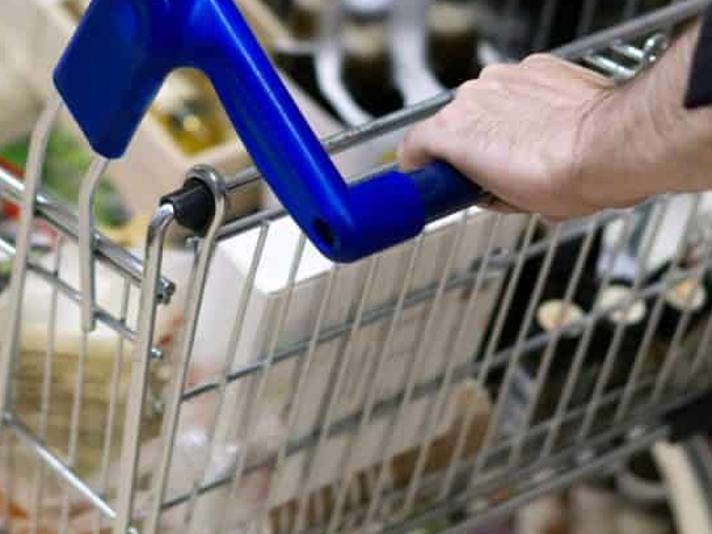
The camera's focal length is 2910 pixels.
From this vantage point, how far off is the cart handle grip at (249, 93)? Roughly is fine.
132 centimeters
